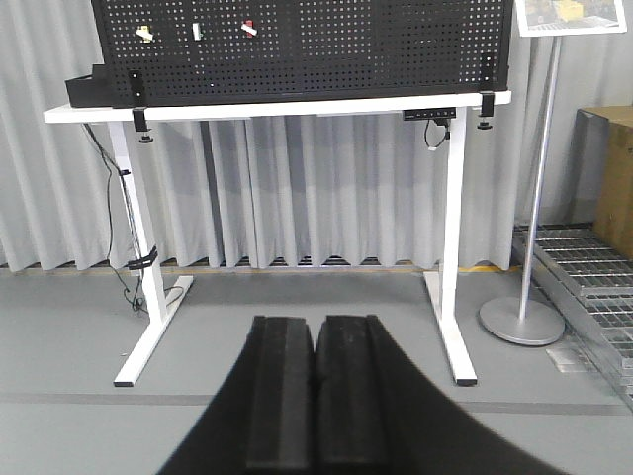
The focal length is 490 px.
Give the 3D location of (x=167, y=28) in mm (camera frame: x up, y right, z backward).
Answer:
(473, -354, -1191)

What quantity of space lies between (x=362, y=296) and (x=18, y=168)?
5.036 feet

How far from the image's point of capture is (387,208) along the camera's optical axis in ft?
6.71

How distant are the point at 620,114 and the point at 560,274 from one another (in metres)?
0.67

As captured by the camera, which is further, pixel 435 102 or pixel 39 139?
pixel 39 139

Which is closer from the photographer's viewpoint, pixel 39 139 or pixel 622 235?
pixel 622 235

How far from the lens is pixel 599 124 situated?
2.02m

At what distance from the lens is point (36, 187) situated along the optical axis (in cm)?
216.1

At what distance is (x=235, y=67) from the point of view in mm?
1218

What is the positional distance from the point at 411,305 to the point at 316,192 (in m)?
0.59

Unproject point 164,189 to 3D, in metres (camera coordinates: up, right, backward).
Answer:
(0.147, -0.634, -2.082)

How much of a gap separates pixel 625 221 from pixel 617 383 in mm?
622

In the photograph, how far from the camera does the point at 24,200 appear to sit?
214.6cm

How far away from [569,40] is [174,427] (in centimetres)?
190.5

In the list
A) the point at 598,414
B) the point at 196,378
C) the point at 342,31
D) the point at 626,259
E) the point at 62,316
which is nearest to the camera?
the point at 342,31

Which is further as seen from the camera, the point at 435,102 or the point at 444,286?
the point at 444,286

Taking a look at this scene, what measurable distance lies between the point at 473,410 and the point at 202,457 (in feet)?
4.75

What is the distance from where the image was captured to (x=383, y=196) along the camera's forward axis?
202.6cm

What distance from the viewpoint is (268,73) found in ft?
4.00

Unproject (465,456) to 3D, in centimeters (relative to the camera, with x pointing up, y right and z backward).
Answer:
(-3.1, 2.0, -6.7)

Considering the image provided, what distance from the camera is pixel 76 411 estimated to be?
1.46 metres

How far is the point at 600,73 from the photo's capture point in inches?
76.42

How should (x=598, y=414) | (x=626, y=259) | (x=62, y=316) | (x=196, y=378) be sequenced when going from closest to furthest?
1. (x=598, y=414)
2. (x=196, y=378)
3. (x=626, y=259)
4. (x=62, y=316)
